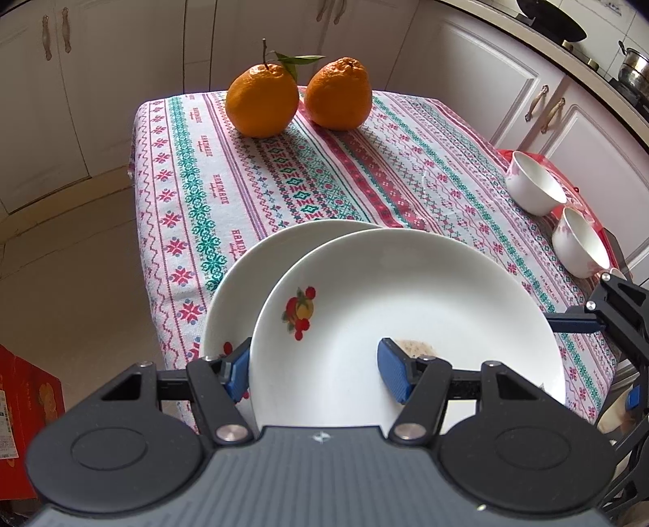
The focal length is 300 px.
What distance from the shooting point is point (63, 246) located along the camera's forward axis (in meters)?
0.732

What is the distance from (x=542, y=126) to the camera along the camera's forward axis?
25.37 inches

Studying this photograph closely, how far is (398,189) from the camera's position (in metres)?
0.304

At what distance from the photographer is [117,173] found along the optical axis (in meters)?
0.828

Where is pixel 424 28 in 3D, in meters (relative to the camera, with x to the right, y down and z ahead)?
(0.393, -0.931, 0.820)

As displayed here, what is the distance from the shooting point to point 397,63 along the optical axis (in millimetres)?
1015

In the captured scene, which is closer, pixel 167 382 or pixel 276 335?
pixel 167 382

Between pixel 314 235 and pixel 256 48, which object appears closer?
pixel 314 235

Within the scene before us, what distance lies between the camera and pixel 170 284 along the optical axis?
0.188 m

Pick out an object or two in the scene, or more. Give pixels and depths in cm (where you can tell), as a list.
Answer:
- red tray (570, 192): 53.2 cm
- white plate (405, 303): 17.3 cm
- red box (25, 404)
- patterned tablecloth (324, 182): 28.1 cm

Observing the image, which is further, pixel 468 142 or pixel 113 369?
pixel 113 369

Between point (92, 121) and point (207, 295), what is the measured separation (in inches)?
34.79

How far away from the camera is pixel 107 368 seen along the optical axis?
0.606 m

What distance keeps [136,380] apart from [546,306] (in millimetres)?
363

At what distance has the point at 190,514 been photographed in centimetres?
3.4

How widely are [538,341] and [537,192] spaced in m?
0.277

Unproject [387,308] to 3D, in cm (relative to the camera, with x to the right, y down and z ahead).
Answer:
(3.8, 2.1, 17.0)

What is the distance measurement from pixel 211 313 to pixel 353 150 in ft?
0.843
